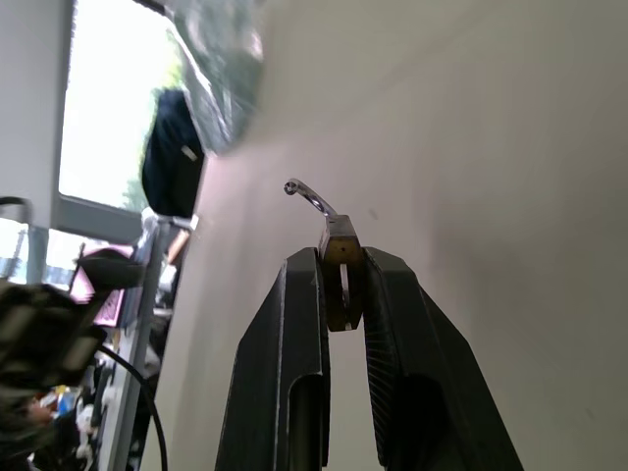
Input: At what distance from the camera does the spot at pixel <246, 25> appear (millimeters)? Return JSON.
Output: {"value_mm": 491}
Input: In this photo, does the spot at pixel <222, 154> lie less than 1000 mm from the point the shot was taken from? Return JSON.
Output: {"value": true}
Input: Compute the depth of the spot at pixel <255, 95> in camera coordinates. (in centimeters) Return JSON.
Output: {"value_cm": 48.3}
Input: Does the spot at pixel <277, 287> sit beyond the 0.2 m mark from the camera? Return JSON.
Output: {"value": false}
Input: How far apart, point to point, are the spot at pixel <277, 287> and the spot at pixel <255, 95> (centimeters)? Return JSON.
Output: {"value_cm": 44.9}
